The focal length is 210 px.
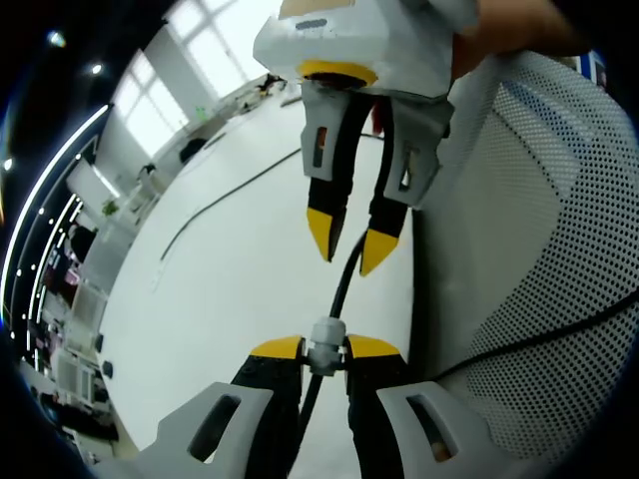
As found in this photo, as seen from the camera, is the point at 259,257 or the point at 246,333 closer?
the point at 246,333

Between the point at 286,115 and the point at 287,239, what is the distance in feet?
2.218

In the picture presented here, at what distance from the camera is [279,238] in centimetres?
33.4

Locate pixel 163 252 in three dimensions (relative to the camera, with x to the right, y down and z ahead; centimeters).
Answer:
(-47.7, 3.4, 49.9)

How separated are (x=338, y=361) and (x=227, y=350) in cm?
22.4

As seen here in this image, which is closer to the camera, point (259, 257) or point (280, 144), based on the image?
point (259, 257)

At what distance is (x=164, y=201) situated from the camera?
82.6 cm

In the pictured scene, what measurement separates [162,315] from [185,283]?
0.103m

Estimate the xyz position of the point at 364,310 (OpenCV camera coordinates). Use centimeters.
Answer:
(4.6, 7.5, 21.8)

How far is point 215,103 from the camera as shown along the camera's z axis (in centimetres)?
195.5

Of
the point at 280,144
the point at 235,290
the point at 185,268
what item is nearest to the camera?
the point at 235,290

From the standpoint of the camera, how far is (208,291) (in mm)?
328

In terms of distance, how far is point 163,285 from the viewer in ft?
1.325

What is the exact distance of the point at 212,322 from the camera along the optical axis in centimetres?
28.6

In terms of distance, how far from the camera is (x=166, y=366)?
0.264m

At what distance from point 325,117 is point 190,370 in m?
0.382

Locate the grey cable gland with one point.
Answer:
[324,342]

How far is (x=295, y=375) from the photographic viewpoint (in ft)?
0.225
